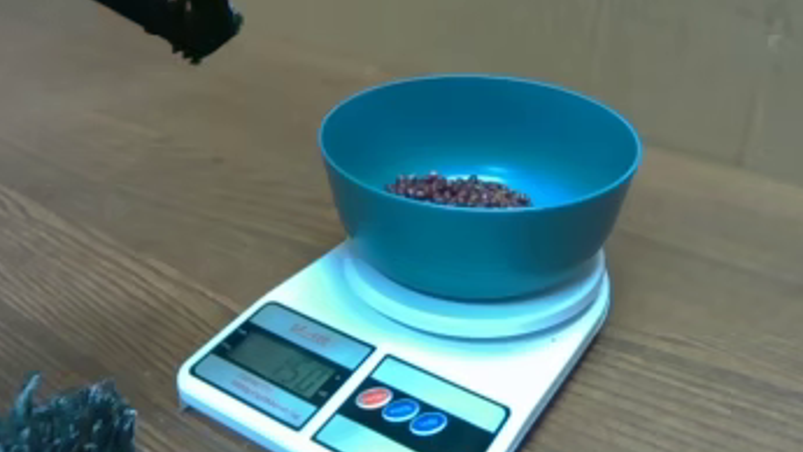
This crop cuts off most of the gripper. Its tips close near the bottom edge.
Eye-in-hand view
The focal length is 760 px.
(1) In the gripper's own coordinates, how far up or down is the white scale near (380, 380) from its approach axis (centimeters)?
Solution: 17 centimeters down
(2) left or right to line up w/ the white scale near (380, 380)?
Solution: left
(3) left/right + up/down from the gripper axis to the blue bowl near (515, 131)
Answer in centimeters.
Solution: 1 centimeter right, 11 centimeters down
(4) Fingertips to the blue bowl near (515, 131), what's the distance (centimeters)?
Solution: 38 centimeters
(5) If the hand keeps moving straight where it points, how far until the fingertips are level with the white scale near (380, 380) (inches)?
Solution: 8 inches
